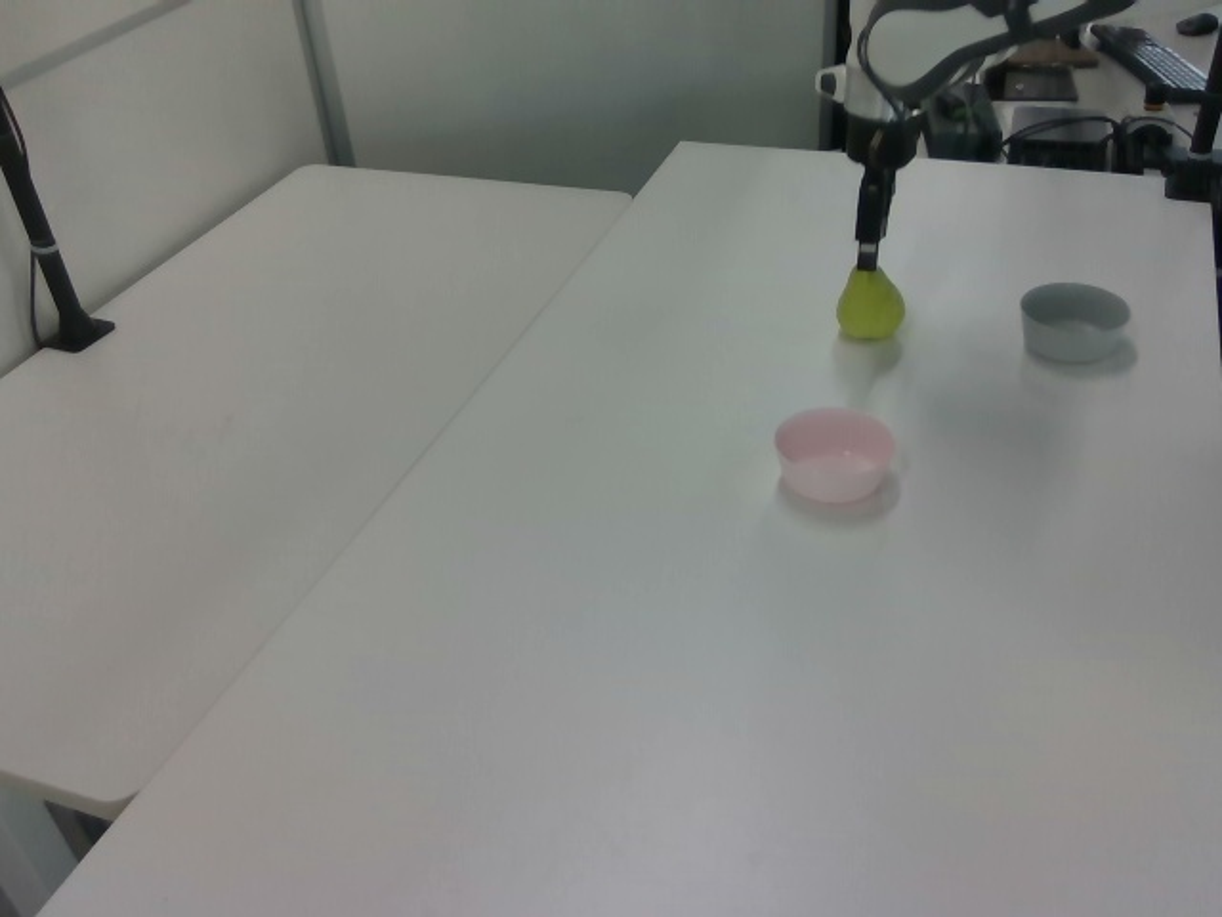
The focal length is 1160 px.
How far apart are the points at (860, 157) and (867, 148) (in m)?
0.01
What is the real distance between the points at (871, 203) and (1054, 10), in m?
0.30
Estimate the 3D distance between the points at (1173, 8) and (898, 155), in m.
0.33
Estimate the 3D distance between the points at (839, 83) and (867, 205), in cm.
13.3
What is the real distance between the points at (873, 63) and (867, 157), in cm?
17.1
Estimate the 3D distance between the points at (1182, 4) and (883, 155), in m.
0.34
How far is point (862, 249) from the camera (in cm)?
127.9
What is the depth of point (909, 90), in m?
1.07
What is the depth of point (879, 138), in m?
1.22
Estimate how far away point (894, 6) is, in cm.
105.0
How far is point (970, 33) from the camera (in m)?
1.01
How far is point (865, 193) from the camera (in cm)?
123.0
